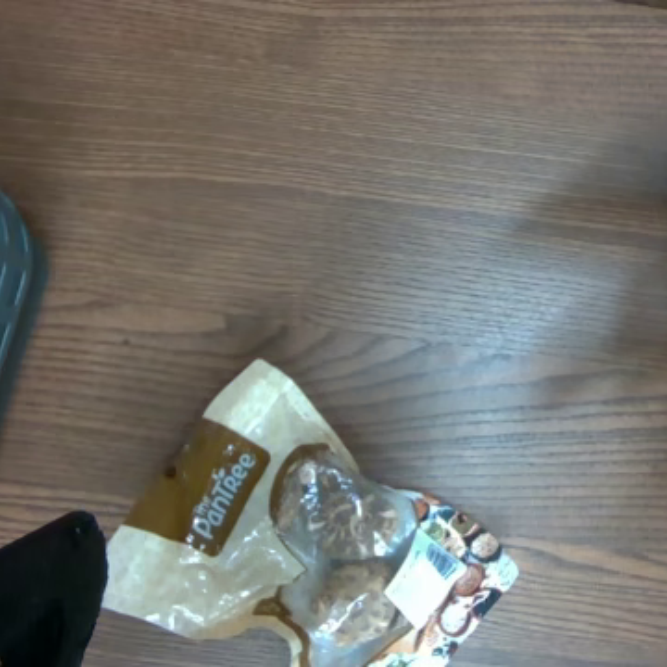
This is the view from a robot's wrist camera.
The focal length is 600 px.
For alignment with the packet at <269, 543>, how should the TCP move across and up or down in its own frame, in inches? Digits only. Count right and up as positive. [-3.4, -7.6]
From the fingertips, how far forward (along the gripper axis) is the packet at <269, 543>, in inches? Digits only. 7.6
